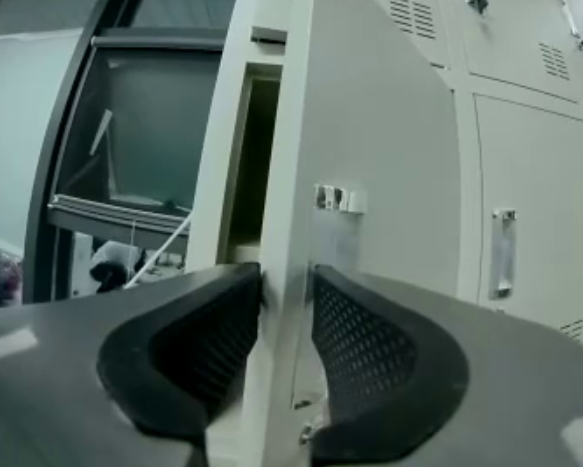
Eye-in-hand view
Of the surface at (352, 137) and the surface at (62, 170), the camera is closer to the surface at (352, 137).
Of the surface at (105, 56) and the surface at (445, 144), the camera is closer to the surface at (445, 144).
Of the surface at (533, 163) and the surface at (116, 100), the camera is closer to the surface at (533, 163).
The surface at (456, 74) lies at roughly 0.26 m from the camera.
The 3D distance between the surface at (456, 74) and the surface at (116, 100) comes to 1.36 m.
